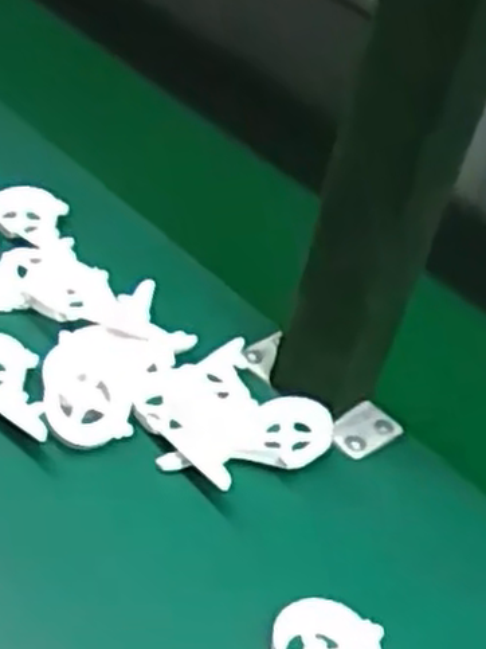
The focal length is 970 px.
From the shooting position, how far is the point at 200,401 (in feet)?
1.754

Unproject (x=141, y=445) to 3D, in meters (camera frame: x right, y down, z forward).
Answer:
(-0.054, 0.065, 0.519)

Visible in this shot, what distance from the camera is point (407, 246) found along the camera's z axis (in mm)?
476

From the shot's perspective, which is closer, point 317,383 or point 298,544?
point 298,544

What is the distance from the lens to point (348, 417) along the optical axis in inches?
22.15

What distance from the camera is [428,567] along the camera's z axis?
18.92 inches

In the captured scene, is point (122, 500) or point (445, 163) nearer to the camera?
point (445, 163)

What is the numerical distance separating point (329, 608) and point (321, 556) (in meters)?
0.031

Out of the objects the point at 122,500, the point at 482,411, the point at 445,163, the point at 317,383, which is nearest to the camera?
the point at 445,163

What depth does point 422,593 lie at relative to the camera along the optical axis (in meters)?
0.467

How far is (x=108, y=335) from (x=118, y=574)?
0.155m

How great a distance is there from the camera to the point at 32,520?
0.475 meters

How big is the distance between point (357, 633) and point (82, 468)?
0.540 feet

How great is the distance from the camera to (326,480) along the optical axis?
52.5 cm

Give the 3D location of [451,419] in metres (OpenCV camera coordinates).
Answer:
(0.127, 0.060, 0.616)

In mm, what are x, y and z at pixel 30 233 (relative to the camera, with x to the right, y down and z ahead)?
(-139, -59, 643)

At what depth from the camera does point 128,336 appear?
0.562 m

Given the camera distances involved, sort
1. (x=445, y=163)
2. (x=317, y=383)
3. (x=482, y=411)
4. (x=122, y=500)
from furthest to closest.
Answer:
(x=482, y=411), (x=317, y=383), (x=122, y=500), (x=445, y=163)

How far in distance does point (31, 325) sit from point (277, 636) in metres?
0.237

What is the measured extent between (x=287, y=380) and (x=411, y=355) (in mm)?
106

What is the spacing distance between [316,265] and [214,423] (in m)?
0.100

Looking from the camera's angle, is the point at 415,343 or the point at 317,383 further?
the point at 415,343

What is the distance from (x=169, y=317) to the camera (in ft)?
1.947
